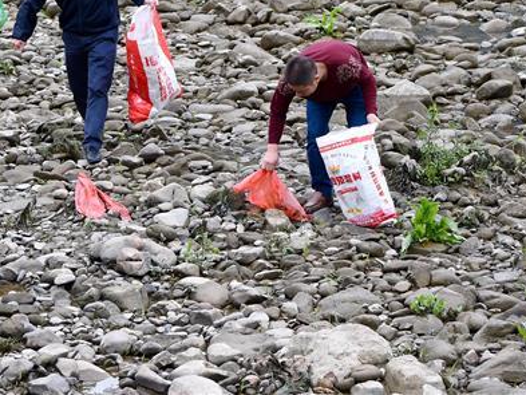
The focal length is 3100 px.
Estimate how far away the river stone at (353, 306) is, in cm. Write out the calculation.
Endpoints: (319, 316), (375, 294)
Physical size ≈ 33.7 cm
Size in pixels = √((375 - 319)² + (316 - 294)²) = 60 px
Depth = focal length · physical size / size in pixels = 3100 · 33.7 / 60 = 1741.2 cm
